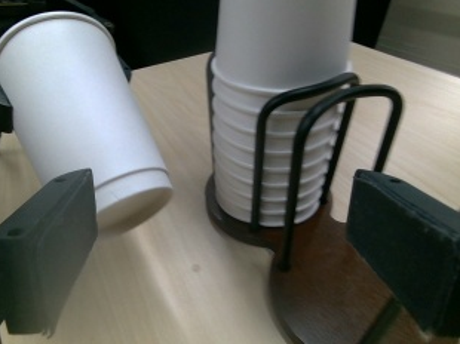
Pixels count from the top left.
Can I get the width of the paper cup at (80, 126)?
1: 3.4 centimetres
2: 6.3 centimetres
3: 1.8 centimetres
=> 2
How much distance separates the camera from the paper cup at (80, 126)?
1: 15.5 centimetres
2: 9.2 centimetres
3: 5.4 centimetres
4: 3.2 centimetres
=> 1
how long is the paper cup at (80, 126) actually, not in the image
1: 19.3 centimetres
2: 7.5 centimetres
3: 12.1 centimetres
=> 3
